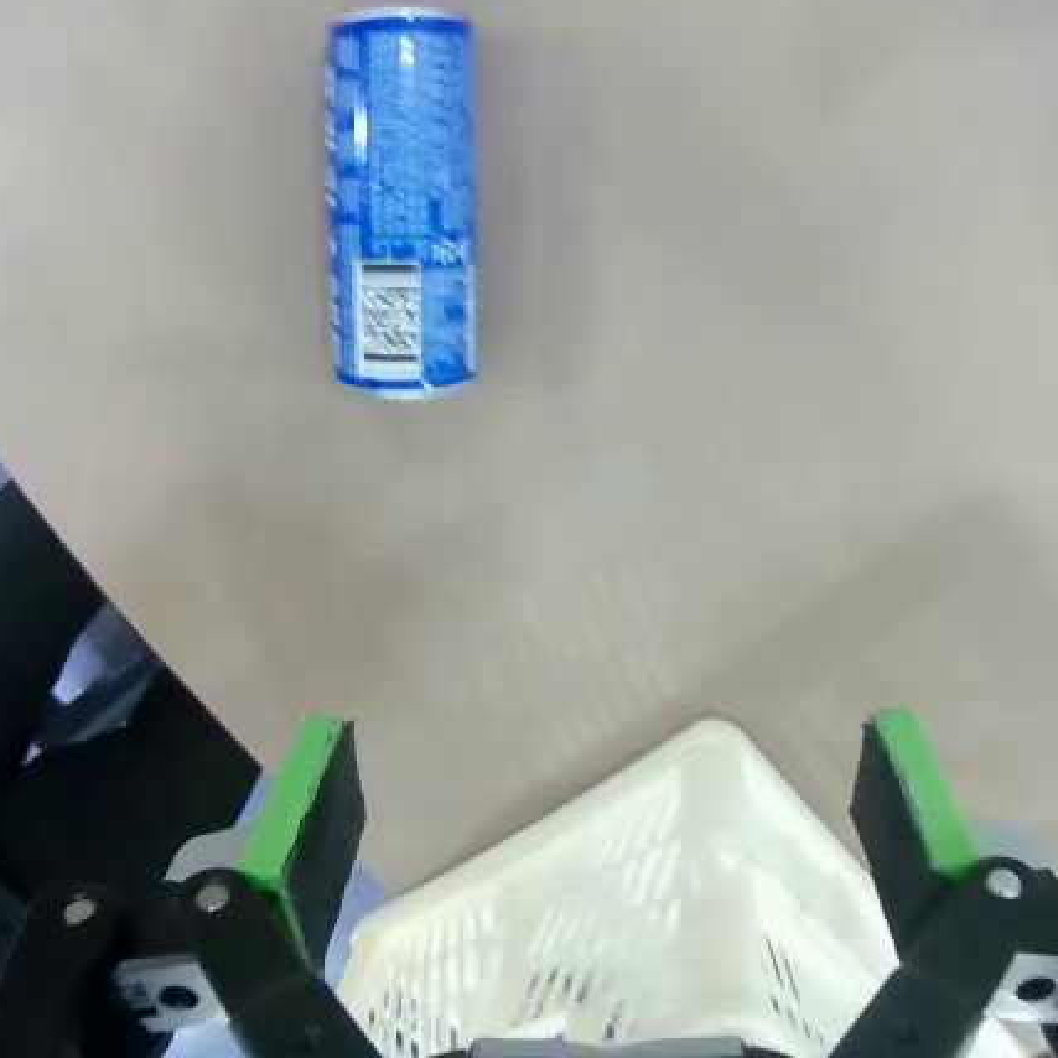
Judging by the image, how wide do you think the blue can is, in millimeters? Return JSON.
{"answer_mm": 50}
What is the depth value of the blue can, in millimeters? Return JSON.
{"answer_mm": 273}
